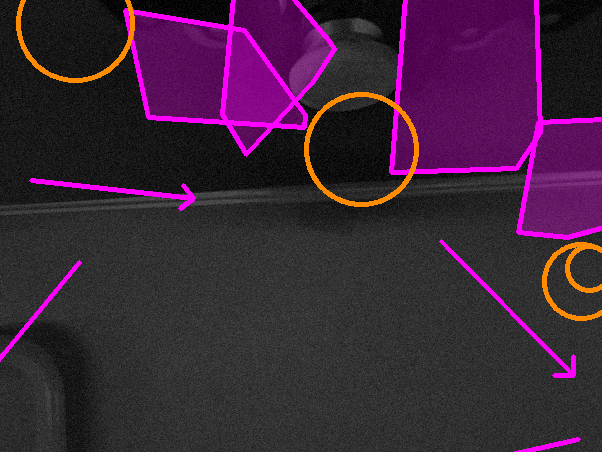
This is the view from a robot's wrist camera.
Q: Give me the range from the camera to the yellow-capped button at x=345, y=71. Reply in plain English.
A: It's 5.1 inches away.
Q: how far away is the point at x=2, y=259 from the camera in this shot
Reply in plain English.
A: About 8.6 inches from the camera.
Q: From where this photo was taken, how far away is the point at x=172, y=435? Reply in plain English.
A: Roughly 8.2 inches from the viewpoint.
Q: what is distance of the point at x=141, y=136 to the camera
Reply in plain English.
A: 6.1 inches, roughly.
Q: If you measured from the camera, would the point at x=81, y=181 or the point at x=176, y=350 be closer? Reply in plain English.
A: Going with the point at x=81, y=181.
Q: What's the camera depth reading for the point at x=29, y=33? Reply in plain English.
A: 6.2 inches, roughly.
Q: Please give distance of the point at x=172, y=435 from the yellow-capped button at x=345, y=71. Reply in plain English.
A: Looks like 7.5 inches.
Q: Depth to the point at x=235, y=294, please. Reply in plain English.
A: Close to 8.6 inches.
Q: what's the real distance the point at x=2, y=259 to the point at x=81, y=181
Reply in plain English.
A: Somewhere around 4.2 inches.
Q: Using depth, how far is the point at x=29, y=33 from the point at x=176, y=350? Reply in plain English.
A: approx 6.2 inches
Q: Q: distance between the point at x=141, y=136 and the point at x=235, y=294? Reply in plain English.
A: 3.9 inches
